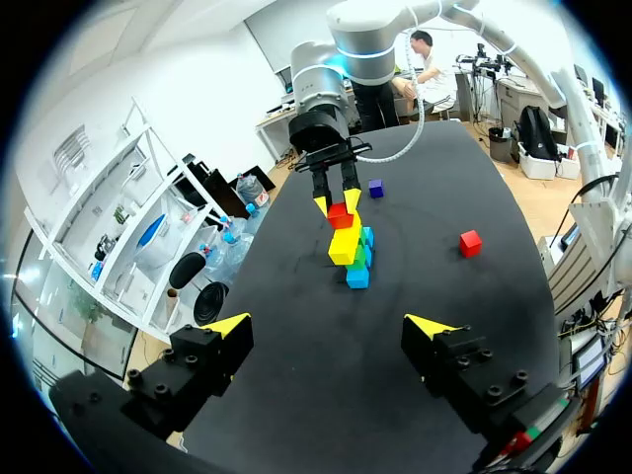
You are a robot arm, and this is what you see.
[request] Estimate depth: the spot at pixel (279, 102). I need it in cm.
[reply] 283.5 centimetres
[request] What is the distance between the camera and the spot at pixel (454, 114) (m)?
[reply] 2.130 metres
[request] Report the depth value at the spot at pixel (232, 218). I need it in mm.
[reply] 1515 millimetres
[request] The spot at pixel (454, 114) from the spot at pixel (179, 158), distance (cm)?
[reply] 331.4 centimetres
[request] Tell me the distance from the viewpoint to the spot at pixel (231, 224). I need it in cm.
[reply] 144.2 centimetres
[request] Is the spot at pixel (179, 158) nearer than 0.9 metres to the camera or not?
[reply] nope
